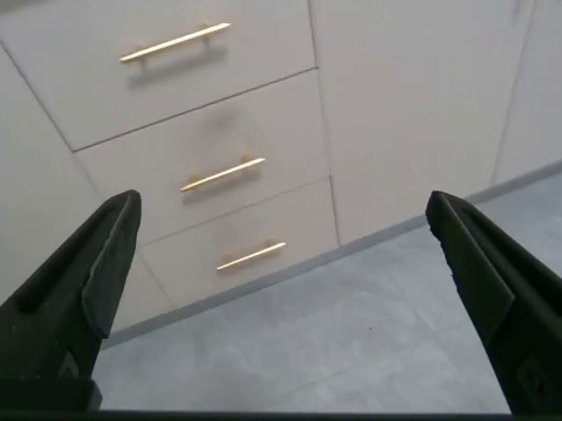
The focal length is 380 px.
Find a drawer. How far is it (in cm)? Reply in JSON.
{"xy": [66, 39], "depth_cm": 45.8}
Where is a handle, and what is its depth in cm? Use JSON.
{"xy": [136, 56], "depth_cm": 49.0}
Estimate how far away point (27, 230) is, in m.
0.606
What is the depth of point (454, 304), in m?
0.815
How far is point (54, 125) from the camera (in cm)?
51.6
